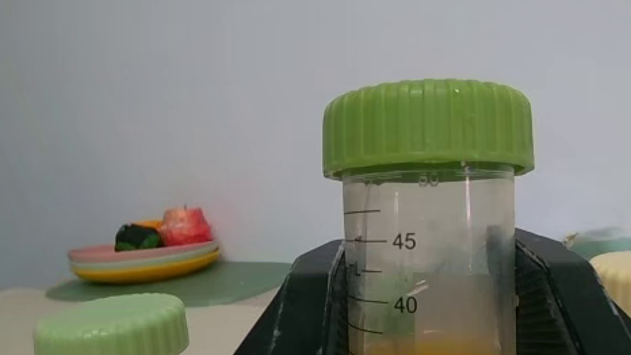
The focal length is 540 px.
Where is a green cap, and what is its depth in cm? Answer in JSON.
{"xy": [415, 121], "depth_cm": 7.5}
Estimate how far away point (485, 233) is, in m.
0.081
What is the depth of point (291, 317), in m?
0.070
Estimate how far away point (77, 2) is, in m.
0.832
